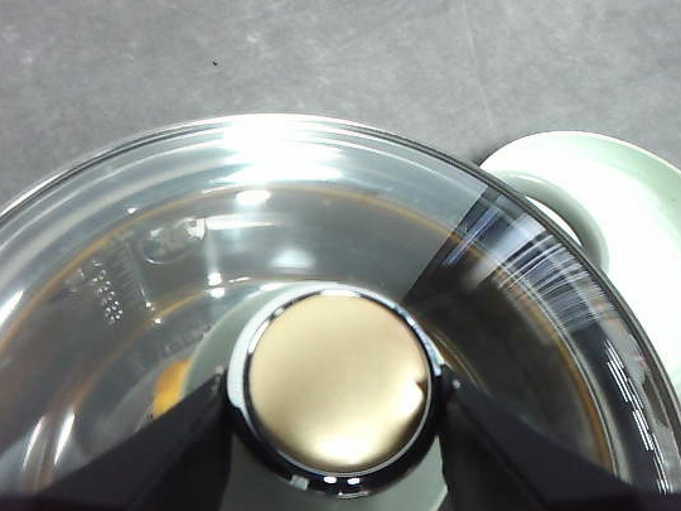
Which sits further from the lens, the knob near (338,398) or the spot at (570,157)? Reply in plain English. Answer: Depth comparison of the spot at (570,157) and the knob near (338,398): the farther is the spot at (570,157).
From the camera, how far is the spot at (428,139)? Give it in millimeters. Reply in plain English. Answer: The scene depth at the spot at (428,139) is 420 millimeters.
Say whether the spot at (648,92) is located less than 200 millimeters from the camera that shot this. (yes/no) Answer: No
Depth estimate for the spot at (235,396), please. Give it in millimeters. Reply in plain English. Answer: The distance between the lens and the spot at (235,396) is 113 millimeters.
